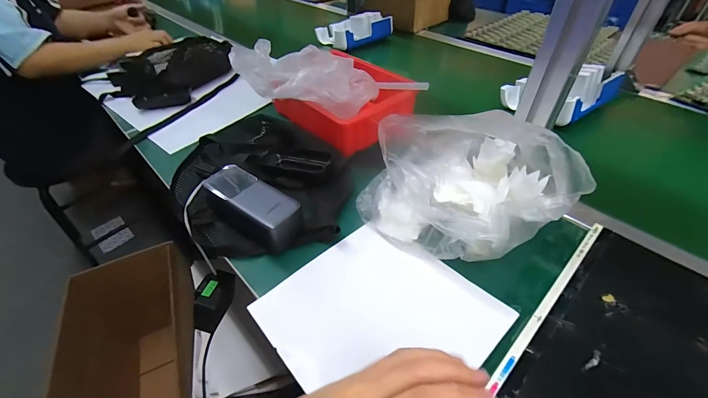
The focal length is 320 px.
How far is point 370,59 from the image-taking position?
2.917 ft

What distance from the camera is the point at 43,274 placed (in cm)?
121.2

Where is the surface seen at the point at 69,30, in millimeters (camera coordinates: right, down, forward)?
(-845, -501, 942)

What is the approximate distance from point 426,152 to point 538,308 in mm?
209

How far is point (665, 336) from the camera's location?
0.998ft

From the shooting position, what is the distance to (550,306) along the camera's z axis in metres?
0.327

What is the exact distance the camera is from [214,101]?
683 millimetres

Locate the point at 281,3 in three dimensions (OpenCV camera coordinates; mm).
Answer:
(-481, -1294, 2094)

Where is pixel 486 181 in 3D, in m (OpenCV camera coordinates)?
(0.170, -0.022, 0.407)

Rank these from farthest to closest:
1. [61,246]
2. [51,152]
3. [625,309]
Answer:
[61,246]
[51,152]
[625,309]

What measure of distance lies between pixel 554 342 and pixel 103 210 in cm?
166.2

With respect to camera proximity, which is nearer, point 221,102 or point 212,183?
point 212,183

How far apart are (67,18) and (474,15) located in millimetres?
1245

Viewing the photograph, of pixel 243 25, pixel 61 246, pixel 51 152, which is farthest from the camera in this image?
pixel 243 25

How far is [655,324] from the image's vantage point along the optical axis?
312mm

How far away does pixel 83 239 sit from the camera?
1305 millimetres

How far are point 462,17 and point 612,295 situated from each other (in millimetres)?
1013

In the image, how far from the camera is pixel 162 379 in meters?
1.068

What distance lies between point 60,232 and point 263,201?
1336mm

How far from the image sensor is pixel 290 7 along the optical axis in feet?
6.984

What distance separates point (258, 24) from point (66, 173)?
1.472 m

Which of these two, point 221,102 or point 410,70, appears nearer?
point 221,102

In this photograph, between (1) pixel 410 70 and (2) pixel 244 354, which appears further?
(1) pixel 410 70
